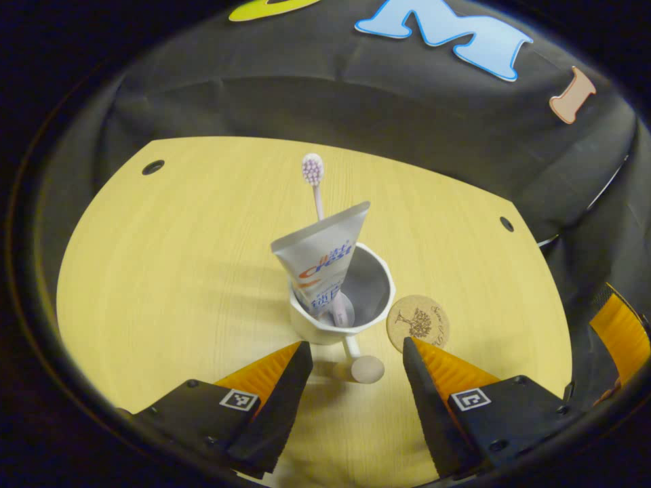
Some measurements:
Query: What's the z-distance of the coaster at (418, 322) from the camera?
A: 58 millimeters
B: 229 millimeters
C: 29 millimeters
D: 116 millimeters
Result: B
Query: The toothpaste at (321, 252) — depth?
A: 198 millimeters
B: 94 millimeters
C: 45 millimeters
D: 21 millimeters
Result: B
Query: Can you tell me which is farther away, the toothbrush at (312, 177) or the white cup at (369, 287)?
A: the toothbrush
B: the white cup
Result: B
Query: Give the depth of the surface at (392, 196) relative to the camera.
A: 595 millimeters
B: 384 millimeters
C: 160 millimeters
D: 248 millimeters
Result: B
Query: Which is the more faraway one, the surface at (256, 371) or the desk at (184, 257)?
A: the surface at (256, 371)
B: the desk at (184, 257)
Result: B
